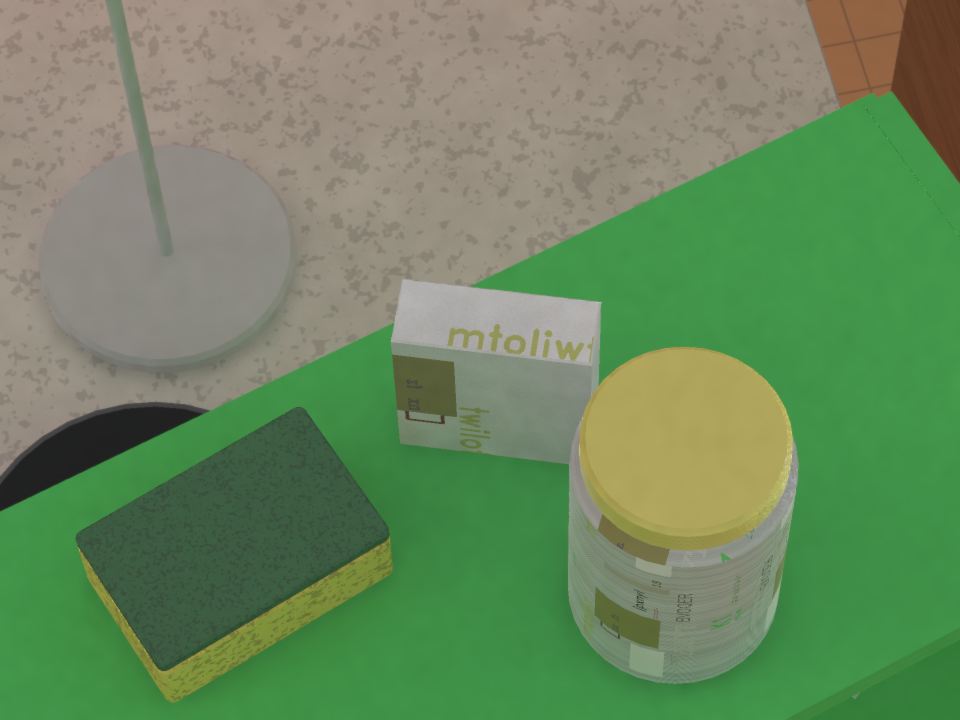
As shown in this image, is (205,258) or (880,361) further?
(205,258)

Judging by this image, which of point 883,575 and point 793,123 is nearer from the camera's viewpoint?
point 883,575

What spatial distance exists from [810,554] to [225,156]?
74.8 centimetres

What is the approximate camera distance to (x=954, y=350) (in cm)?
120.9

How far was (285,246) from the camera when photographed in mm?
1803

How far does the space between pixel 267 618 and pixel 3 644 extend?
0.348ft

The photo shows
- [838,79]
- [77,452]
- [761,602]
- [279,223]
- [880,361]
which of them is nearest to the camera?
[761,602]

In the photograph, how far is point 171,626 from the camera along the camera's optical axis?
1.118 metres

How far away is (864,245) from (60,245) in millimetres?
701

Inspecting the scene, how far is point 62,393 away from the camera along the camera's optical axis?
5.820 ft

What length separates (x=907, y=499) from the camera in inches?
46.40

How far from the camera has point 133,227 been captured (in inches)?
71.29

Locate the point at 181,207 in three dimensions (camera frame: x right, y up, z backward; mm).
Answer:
(-178, 91, -1817)

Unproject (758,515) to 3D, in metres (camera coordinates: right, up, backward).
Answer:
(0.095, -0.053, -1.037)

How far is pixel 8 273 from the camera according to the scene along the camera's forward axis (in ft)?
5.950

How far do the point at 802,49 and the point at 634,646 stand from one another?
2.731 feet

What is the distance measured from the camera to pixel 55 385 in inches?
69.94
